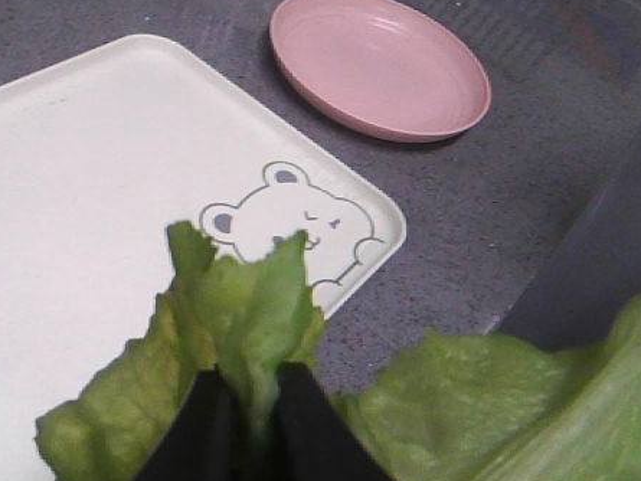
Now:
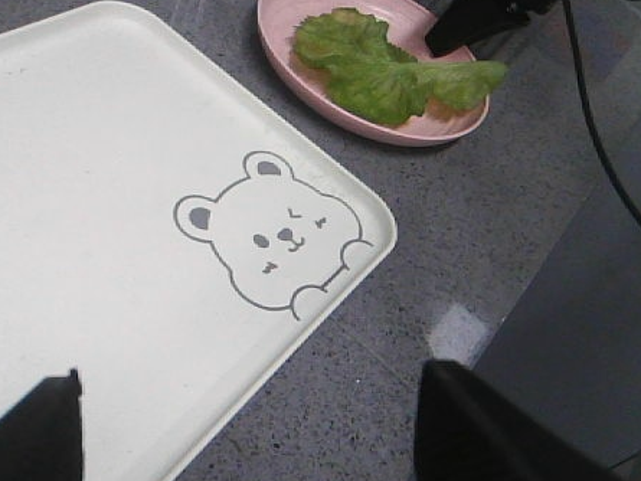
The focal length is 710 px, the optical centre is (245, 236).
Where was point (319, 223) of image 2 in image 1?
[333, 224]
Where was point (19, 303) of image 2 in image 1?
[65, 300]
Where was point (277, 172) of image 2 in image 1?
[293, 179]
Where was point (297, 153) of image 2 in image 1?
[312, 162]
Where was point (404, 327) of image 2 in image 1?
[414, 315]
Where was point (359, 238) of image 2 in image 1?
[371, 236]
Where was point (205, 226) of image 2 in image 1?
[228, 230]
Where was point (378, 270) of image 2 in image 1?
[389, 264]
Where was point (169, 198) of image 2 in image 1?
[195, 206]
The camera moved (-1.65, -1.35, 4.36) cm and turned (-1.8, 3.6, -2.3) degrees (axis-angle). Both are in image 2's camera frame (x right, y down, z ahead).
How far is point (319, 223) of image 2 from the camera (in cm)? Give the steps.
Match in image 1: (333, 224)
Lens distortion: small
With the camera's turn undone = (333, 224) rotated by (1.8, -3.6, 2.3) degrees = (289, 204)
Disparity in x = 289 - 319 = -30 px
Pixels from centre = 289 - 245 = 44 px
Depth = (focal length × move right - pixels from centre × move ahead) / disparity = (710 × (-1.65) - 44 × 4.36) / (-30) = (-1171.5 - 191.84) / (-30) = -1363.34 / (-30) = 45.4 cm
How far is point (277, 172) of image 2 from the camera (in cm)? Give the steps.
Match in image 1: (293, 179)
Lens distortion: small
With the camera's turn undone = (293, 179) rotated by (1.8, -3.6, 2.3) degrees = (251, 158)
Disparity in x = 251 - 277 = -26 px
Pixels from centre = 251 - 245 = 6 px
Depth = (focal length × move right - pixels from centre × move ahead) / disparity = (710 × (-1.65) - 6 × 4.36) / (-26) = (-1171.5 - 26.16) / (-26) = -1197.66 / (-26) = 46.1 cm
